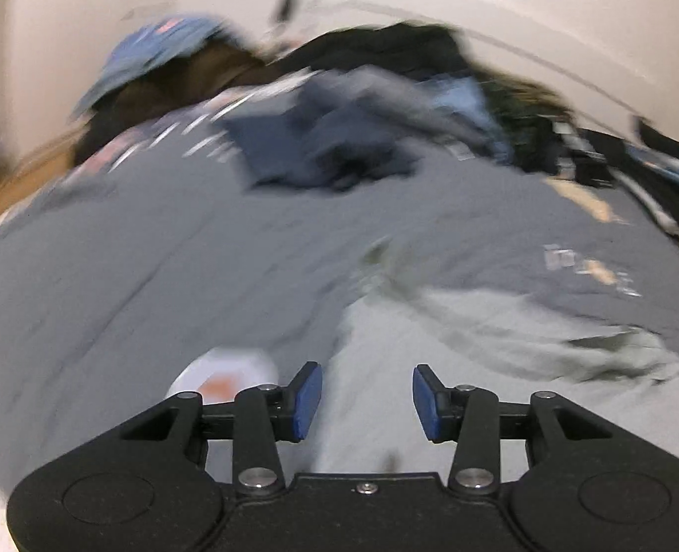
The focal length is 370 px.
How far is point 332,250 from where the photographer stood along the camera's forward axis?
1.267ft

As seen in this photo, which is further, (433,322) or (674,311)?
(674,311)

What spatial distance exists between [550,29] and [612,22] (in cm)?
37.2

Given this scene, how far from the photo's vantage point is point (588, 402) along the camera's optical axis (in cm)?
27.0

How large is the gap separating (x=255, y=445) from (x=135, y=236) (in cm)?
35.0

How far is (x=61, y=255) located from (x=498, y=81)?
1458mm

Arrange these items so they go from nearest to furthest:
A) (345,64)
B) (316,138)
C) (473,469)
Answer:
1. (473,469)
2. (316,138)
3. (345,64)

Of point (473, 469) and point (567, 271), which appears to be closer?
point (473, 469)

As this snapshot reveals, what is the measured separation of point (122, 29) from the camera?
138.9 cm

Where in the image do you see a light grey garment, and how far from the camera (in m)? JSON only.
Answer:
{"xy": [481, 350], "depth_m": 0.312}

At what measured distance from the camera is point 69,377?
0.217m

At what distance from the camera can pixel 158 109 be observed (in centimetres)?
80.8

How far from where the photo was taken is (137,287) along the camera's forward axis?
29.9 centimetres

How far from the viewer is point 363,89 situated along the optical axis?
702 millimetres

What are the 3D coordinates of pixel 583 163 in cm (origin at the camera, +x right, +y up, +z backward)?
(69.3, 32.9, -86.0)

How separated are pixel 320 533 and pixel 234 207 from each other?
407mm

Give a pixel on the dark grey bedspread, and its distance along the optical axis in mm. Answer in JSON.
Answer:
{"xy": [134, 277], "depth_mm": 307}

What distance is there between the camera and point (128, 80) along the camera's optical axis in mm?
746

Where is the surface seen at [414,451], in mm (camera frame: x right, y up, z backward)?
(49, -119, -227)
